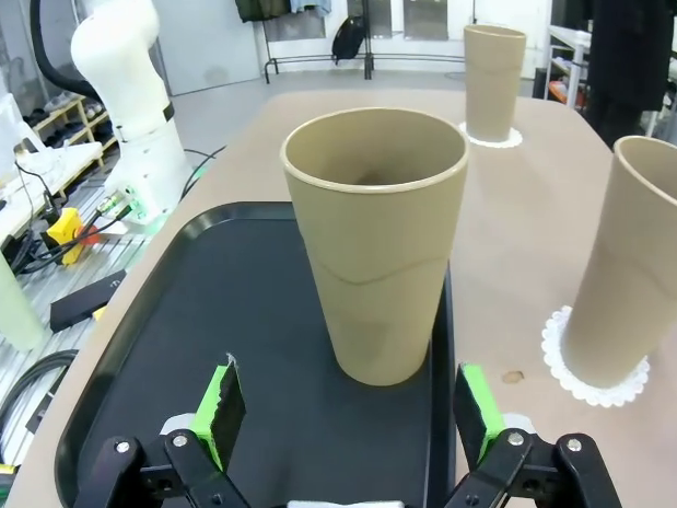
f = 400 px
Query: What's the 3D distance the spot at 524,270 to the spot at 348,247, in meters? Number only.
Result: 0.222
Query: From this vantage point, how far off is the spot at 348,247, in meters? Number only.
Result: 0.164
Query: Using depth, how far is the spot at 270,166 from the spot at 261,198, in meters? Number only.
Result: 0.076
